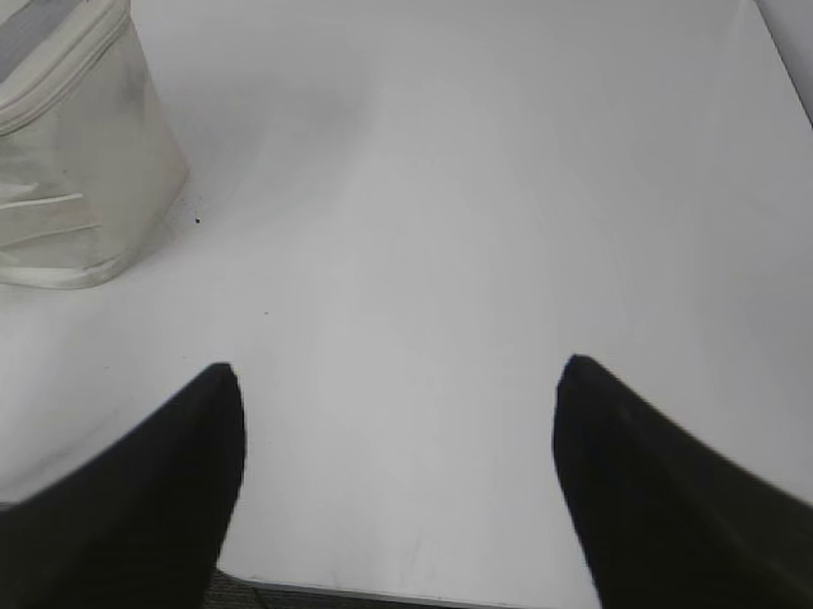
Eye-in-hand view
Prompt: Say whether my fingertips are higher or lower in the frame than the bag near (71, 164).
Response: lower

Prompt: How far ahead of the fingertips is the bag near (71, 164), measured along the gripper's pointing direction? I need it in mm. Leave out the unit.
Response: 239

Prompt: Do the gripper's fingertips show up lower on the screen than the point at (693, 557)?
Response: no

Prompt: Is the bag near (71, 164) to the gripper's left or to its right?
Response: left

